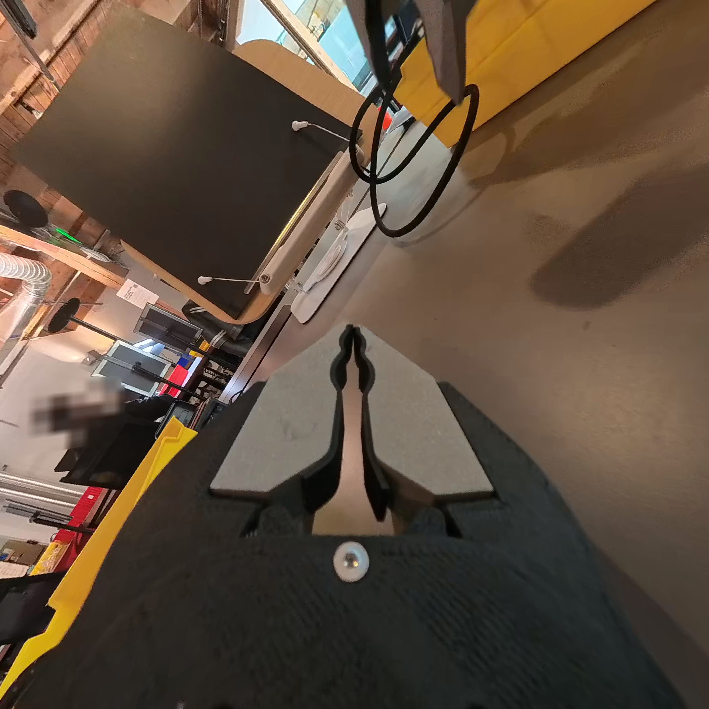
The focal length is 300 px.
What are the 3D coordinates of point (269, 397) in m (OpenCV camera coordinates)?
(-0.026, 0.013, 0.090)

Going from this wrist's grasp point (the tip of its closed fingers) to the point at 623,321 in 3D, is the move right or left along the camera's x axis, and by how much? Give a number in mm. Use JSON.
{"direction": "right", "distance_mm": 110}

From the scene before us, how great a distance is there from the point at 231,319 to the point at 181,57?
14.91 inches

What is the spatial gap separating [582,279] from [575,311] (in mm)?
18

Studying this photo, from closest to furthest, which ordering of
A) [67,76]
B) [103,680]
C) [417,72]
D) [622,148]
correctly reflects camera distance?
[103,680] < [622,148] < [417,72] < [67,76]

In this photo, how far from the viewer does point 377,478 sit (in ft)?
0.234

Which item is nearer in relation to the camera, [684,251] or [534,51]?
[684,251]

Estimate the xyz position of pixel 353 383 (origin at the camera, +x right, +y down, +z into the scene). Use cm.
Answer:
(0.0, 2.5, 26.0)

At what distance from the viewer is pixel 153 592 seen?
46 mm

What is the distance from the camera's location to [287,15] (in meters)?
4.555

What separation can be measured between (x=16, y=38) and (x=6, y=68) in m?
0.280

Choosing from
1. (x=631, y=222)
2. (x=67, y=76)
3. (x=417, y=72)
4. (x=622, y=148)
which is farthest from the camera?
(x=67, y=76)

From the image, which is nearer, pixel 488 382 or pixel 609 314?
pixel 609 314

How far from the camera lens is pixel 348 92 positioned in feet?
1.255

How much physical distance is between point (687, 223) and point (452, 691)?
0.177 m

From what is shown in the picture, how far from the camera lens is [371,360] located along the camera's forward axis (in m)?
0.106

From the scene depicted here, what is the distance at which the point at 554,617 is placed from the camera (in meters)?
0.044

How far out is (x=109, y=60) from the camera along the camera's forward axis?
1.446ft

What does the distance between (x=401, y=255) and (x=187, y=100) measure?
14.96 inches

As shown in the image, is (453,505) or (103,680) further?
(453,505)

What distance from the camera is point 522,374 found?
0.143 metres

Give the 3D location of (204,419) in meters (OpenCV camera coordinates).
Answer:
(-0.238, 0.103, 0.471)

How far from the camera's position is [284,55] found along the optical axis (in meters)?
0.391

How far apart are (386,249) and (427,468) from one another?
0.332 m

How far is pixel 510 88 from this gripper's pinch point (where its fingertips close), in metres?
0.316

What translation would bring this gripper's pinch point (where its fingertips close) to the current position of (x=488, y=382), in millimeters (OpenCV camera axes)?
(70, 29, 3)

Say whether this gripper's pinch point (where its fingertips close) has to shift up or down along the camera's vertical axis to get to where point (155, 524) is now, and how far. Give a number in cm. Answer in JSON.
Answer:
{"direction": "down", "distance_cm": 4.8}
